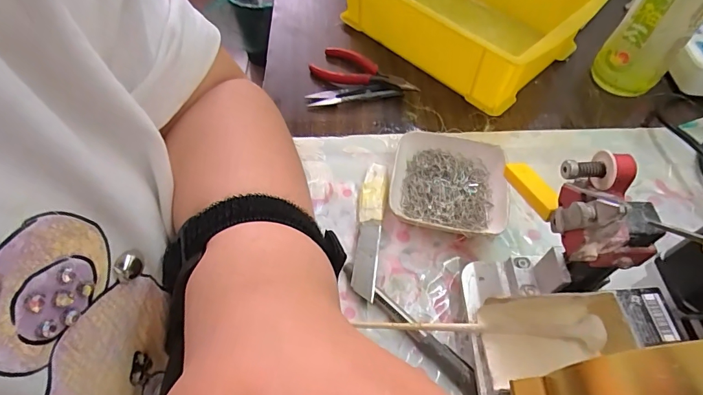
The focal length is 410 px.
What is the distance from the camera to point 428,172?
36.3 cm

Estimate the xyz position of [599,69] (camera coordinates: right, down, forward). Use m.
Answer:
(0.267, -0.138, 0.441)

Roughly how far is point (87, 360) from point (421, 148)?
0.293 metres

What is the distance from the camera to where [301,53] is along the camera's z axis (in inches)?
18.70

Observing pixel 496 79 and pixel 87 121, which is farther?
pixel 496 79

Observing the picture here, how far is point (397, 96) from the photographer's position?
1.407 ft

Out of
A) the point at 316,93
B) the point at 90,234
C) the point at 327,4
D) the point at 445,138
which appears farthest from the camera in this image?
the point at 327,4

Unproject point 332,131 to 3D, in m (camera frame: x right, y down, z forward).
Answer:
(-0.019, -0.065, 0.404)

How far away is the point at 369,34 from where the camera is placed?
1.591 feet

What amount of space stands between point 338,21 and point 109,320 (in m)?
0.429

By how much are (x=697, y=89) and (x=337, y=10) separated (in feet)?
1.338

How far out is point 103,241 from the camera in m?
0.172

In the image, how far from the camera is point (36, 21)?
149mm

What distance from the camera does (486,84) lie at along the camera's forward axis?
1.309 ft

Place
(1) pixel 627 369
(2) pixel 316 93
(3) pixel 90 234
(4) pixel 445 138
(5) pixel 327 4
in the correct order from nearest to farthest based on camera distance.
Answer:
1. (1) pixel 627 369
2. (3) pixel 90 234
3. (4) pixel 445 138
4. (2) pixel 316 93
5. (5) pixel 327 4

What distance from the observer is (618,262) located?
0.222 metres

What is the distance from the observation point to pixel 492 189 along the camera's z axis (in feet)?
1.170

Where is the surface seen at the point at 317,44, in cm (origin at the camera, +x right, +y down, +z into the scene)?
(-4.0, -18.0, 48.1)

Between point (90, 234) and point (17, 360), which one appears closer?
point (17, 360)

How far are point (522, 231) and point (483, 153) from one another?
7.6cm

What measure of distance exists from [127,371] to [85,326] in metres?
0.040

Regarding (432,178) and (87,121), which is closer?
(87,121)

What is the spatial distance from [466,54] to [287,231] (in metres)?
0.305
